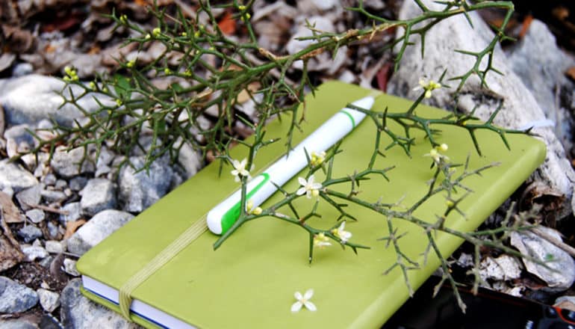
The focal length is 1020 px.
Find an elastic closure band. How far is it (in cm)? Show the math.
Pixel: (177, 247)
Edges: (119, 299), (374, 90)
Size in pixels = √((374 − 119)² + (299 − 90)²) = 330 px
Real size ≈ 18.1 cm
Distance from the camera = focal length × real size / size in pixels = 1020 × 18.1 / 330 = 55.9 cm
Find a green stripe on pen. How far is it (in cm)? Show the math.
Pixel: (237, 206)
Edges: (222, 233), (267, 173)
Size in pixels = √((267 − 222)² + (233 − 173)²) = 75 px
Real size ≈ 4.2 cm
Distance from the camera = focal length × real size / size in pixels = 1020 × 4.2 / 75 = 57.1 cm
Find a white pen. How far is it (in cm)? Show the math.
Pixel: (288, 166)
Edges: (209, 227), (373, 99)
Size in pixels = √((373 − 209)² + (227 − 99)²) = 208 px
Real size ≈ 12.4 cm
Distance from the camera = focal length × real size / size in pixels = 1020 × 12.4 / 208 = 60.8 cm
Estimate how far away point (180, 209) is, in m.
0.604
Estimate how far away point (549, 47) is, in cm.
83.3
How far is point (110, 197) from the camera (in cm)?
66.6
